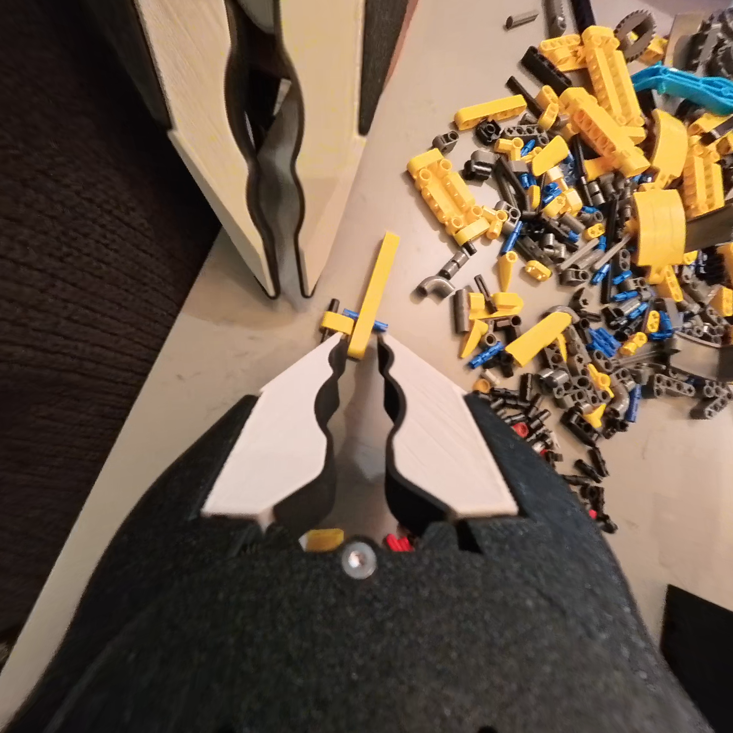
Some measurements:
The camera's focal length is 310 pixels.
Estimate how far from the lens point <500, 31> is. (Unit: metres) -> 0.219
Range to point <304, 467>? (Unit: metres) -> 0.073
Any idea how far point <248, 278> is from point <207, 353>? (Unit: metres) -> 0.041
